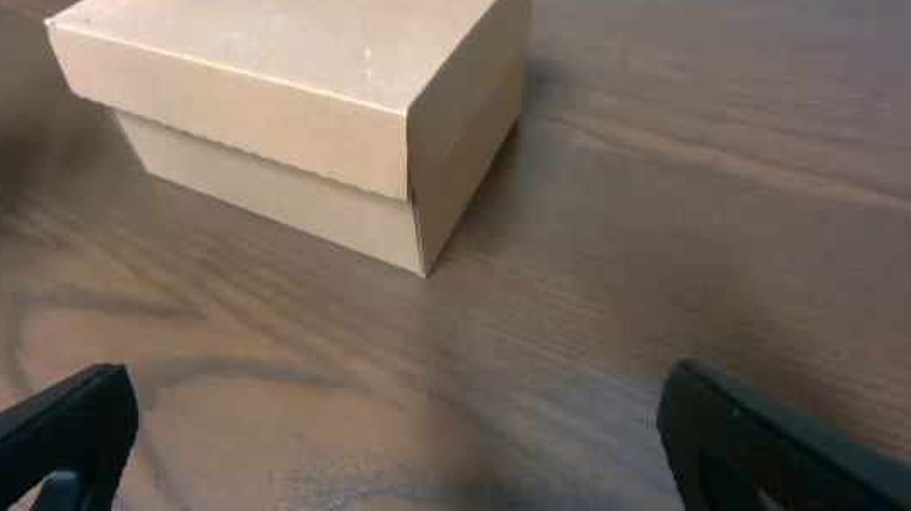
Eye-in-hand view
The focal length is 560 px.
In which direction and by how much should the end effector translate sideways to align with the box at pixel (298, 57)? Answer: Left 4 cm.
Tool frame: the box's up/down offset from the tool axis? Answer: Up 3 cm.
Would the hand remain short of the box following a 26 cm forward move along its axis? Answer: No.
